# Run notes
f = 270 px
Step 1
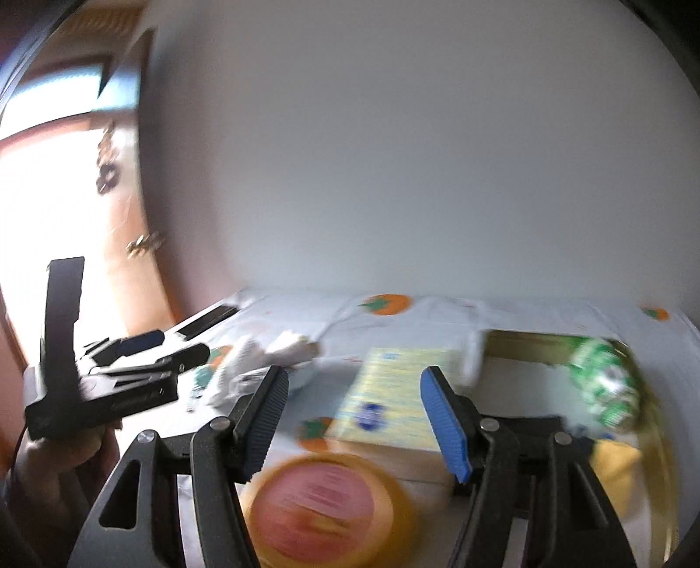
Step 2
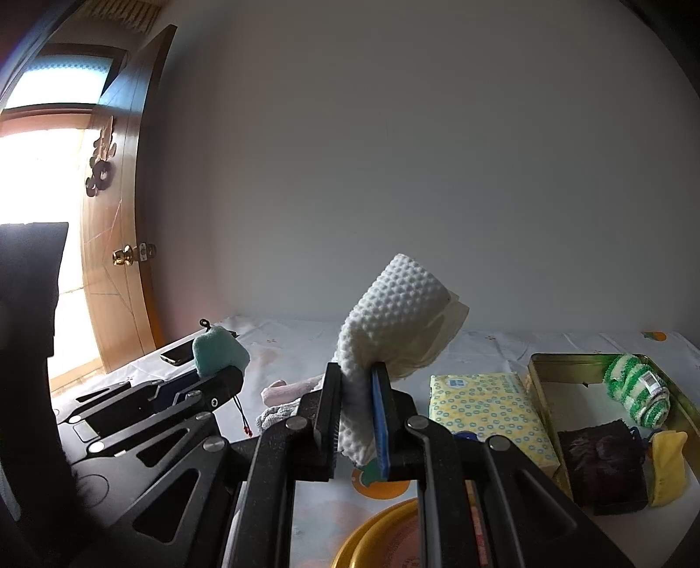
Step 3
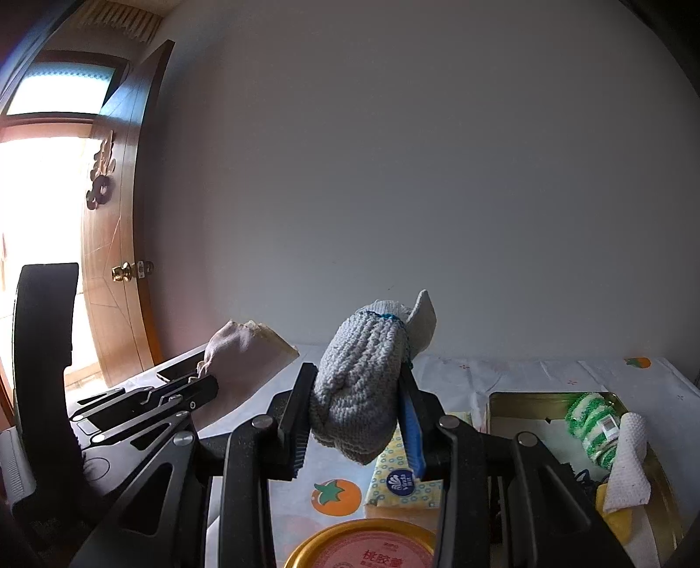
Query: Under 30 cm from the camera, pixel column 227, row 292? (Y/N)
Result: N
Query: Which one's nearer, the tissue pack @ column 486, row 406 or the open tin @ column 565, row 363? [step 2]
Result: the tissue pack
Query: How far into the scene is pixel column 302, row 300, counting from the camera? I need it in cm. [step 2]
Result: roughly 59.8 cm
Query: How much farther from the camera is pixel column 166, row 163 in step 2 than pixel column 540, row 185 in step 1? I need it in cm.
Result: 31.3 cm
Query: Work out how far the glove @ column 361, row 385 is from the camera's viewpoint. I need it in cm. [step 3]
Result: roughly 9.4 cm
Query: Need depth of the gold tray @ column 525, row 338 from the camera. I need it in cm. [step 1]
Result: roughly 26.3 cm
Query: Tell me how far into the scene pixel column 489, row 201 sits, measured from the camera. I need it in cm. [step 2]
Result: roughly 41.3 cm
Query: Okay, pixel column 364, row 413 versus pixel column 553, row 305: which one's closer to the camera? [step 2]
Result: pixel column 364, row 413
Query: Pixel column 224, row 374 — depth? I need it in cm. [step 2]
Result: roughly 14.3 cm
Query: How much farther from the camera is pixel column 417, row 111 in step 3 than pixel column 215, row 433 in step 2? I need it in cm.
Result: 33.2 cm
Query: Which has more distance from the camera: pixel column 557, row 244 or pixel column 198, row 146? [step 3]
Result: pixel column 198, row 146
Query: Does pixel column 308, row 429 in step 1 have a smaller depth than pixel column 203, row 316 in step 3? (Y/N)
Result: Y
